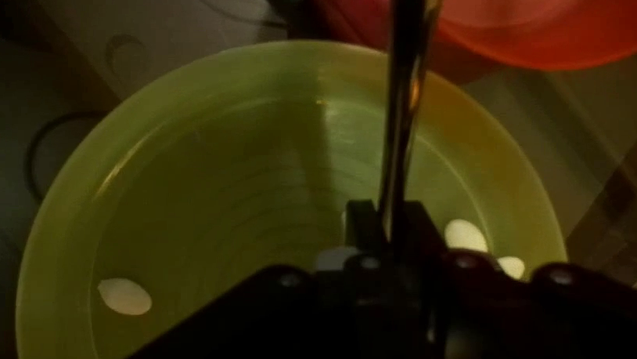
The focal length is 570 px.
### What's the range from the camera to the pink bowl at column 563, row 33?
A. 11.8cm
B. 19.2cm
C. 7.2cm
B. 19.2cm

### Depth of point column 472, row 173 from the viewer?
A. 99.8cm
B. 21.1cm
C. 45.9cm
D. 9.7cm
B. 21.1cm

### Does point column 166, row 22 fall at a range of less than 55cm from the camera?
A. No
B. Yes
B. Yes

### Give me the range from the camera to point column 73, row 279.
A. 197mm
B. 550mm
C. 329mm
A. 197mm

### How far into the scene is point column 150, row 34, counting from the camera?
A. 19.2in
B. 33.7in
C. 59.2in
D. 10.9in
D. 10.9in

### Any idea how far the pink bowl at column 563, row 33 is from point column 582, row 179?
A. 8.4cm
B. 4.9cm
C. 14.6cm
C. 14.6cm

